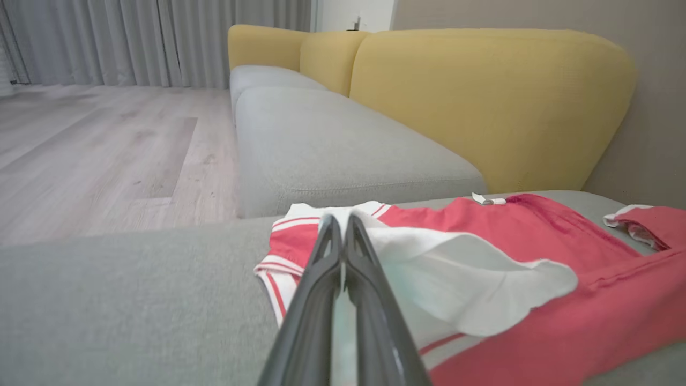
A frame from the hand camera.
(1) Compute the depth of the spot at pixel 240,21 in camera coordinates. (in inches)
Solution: about 110.1 in
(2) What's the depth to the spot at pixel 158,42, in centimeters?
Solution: about 260.6 cm
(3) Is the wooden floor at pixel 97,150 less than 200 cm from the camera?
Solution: yes
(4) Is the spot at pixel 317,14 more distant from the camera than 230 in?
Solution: no
